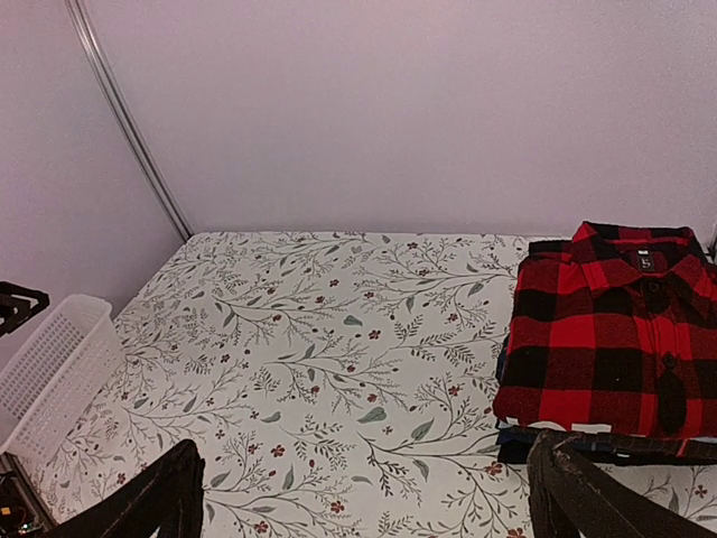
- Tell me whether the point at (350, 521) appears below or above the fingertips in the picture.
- In the picture, the point at (350, 521) is below the fingertips.
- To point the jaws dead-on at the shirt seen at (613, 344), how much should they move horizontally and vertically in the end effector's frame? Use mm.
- It's 194 millimetres right and 72 millimetres down in the gripper's frame.
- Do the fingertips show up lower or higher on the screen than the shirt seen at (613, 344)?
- The fingertips are lower in the picture.
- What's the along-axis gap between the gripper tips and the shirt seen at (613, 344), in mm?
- Close to 134 millimetres.
